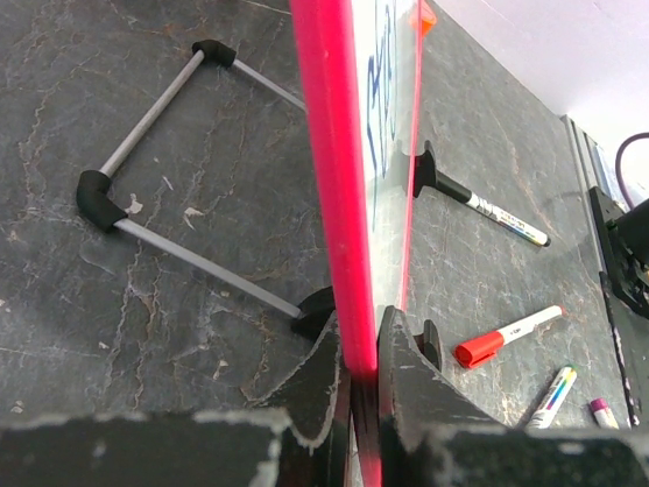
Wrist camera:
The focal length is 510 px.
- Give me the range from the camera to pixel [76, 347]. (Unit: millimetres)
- 173mm
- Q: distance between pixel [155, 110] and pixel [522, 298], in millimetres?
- 271mm
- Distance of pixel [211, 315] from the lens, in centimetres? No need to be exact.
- 21cm
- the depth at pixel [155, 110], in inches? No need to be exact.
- 10in
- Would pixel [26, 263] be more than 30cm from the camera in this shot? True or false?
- false
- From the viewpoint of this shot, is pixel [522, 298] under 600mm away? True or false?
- true
